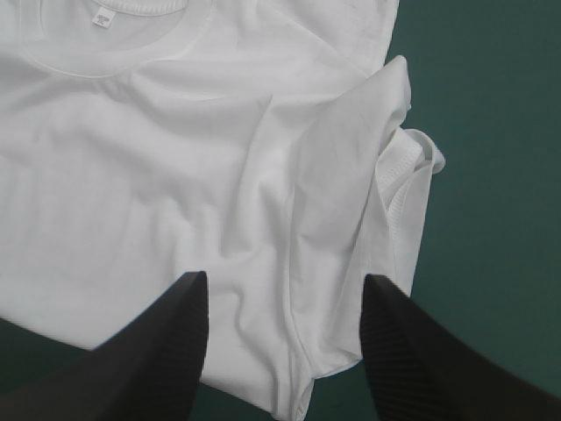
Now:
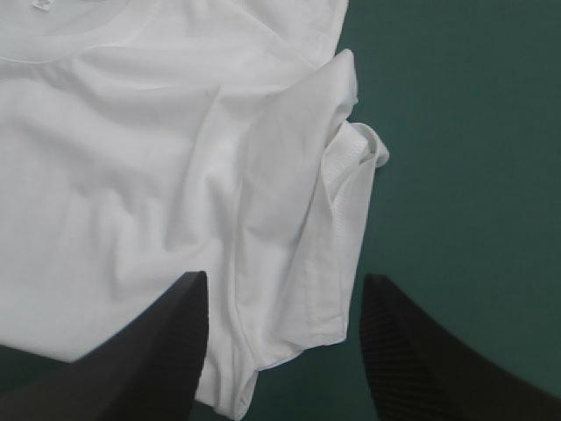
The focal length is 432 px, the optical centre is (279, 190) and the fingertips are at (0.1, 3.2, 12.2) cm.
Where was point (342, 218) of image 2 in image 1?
[397, 225]
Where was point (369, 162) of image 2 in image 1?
[425, 169]
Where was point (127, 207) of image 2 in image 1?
[184, 214]
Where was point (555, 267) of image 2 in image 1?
out of view
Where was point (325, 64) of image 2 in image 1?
[377, 71]
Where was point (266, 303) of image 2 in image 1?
[321, 310]
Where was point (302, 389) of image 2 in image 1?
[360, 399]
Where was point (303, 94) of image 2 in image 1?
[355, 102]
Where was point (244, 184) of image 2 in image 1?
[296, 191]
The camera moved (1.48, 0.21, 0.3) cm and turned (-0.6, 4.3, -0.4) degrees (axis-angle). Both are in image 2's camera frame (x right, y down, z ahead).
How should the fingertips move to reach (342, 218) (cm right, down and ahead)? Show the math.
In image 1: (397, 225)
Lens distortion: small
Corrected for the turn = (397, 225) rotated by (0.6, -4.3, 0.4) degrees = (362, 221)
Shift in x = 362 − 342 = 20 px
Pixels from centre = 362 − 279 = 83 px
Depth = (focal length × move right − pixels from centre × move ahead) ÷ shift = (432 × 1.48 − 83 × 0.3) ÷ 20 = (639.36 − 24.9) ÷ 20 = 614.46 ÷ 20 = 30.7 cm
Right of the camera = (x − centre x) × depth ÷ focal length = (342 − 279) × 30.7 ÷ 432 = 4.5 cm
Down from the camera = (y − centre y) × depth ÷ focal length = (218 − 190) × 30.7 ÷ 432 = 2.0 cm
From the fingertips = (right, down, depth) − fingertips = (4.5, 2.0, 30.7) − (0.1, 3.2, 12.2) = (4.4, -1.2, 18.5) cm
If I closed now, would that point be between the fingertips? no
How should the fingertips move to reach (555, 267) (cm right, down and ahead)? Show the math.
In image 1: out of view, so can't triangulate
Depth ≈ 28.7 cm
Right of the camera ≈ 18.1 cm
Down from the camera ≈ 5.1 cm
From the fingertips = (right, down, depth) − fingertips = (18.1, 5.1, 28.7) − (0.1, 3.2, 12.2) = (18.0, 1.9, 16.5) cm
If I closed now, would that point be between the fingertips? no
